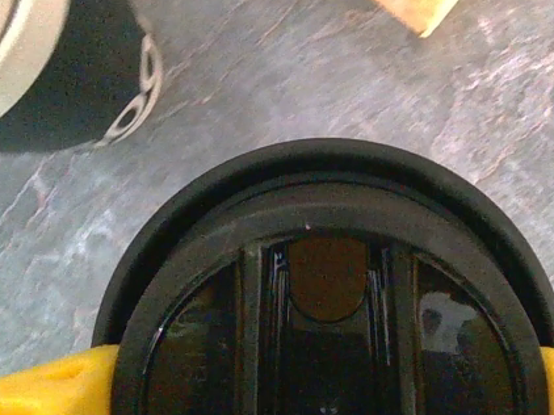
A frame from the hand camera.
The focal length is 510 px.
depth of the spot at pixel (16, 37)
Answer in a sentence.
Looking through the camera, the spot at pixel (16, 37) is about 102 millimeters away.
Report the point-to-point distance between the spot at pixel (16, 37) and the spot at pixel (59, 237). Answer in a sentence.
Taking depth into account, the spot at pixel (16, 37) and the spot at pixel (59, 237) are 128 millimeters apart.
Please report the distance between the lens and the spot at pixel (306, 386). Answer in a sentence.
In camera coordinates, the spot at pixel (306, 386) has a depth of 87 millimeters.
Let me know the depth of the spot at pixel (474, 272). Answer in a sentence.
Relative to the camera, the spot at pixel (474, 272) sits at a depth of 76 millimeters.
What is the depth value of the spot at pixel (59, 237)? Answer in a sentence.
The distance from the camera to the spot at pixel (59, 237) is 216 millimeters.
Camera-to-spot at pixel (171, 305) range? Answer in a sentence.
The camera is separated from the spot at pixel (171, 305) by 81 millimeters.
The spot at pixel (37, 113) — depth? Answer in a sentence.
Measured from the camera, the spot at pixel (37, 113) is 131 millimeters away.
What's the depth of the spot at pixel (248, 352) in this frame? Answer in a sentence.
The z-distance from the camera to the spot at pixel (248, 352) is 81 millimeters.
